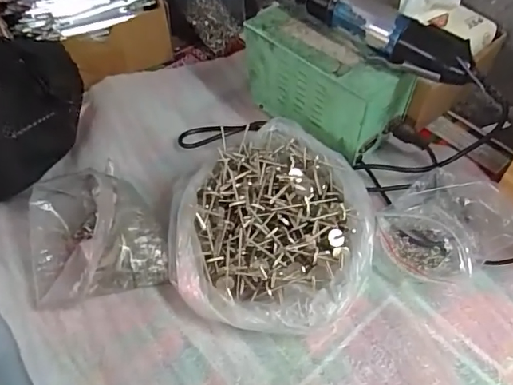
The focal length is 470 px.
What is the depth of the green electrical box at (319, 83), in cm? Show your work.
Edges: (245, 21), (402, 115)
Physical span ≈ 18.8 cm
Span in pixels = √((402 - 245)² + (115 - 21)²) = 183 px
Depth = focal length × physical span / span in pixels = 470 × 18.8 / 183 = 48.3 cm
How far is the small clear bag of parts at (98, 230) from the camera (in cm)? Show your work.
Edges: (29, 243), (166, 243)
Physical span ≈ 11.5 cm
Span in pixels = 166 - 29 = 137 px
Depth = focal length × physical span / span in pixels = 470 × 11.5 / 137 = 39.5 cm
